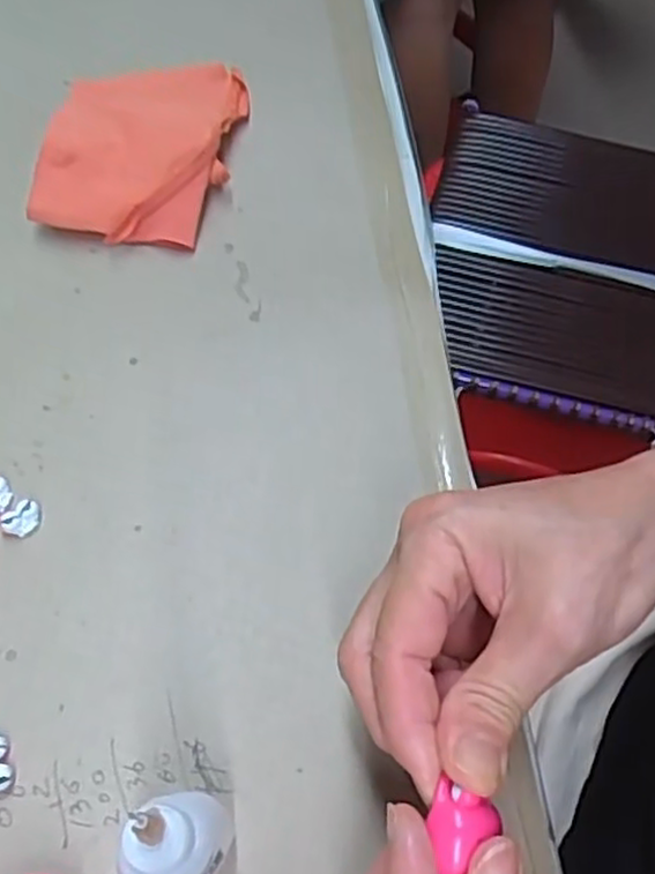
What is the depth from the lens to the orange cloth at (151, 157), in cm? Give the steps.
Edge pixels: (32, 175), (229, 175)
Physical size parallel to the image plane ≈ 9.3 cm
Size in the image = 229 - 32 = 197 px
Focal length ≈ 810 px
Depth = focal length · physical size / size in the image = 810 · 9.3 / 197 = 38.2 cm
